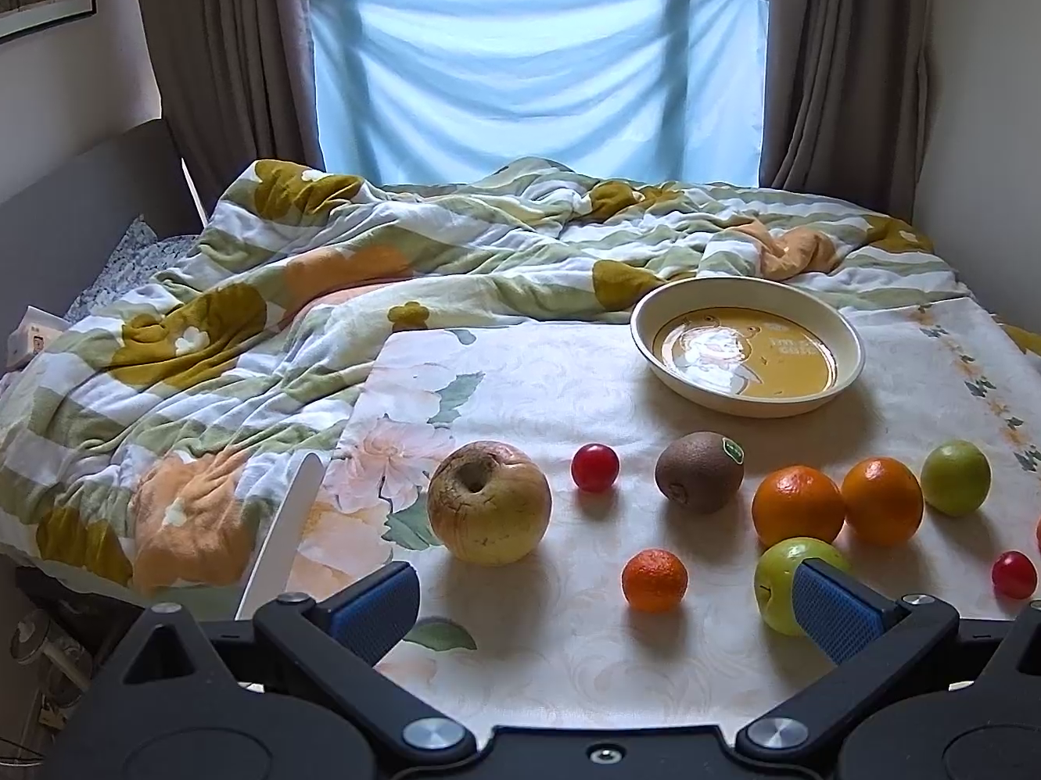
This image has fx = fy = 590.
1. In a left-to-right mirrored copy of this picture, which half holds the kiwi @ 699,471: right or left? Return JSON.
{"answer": "left"}
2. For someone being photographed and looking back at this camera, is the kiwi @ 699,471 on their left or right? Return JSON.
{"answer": "left"}
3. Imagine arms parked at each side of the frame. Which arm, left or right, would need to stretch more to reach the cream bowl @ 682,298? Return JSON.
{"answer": "left"}
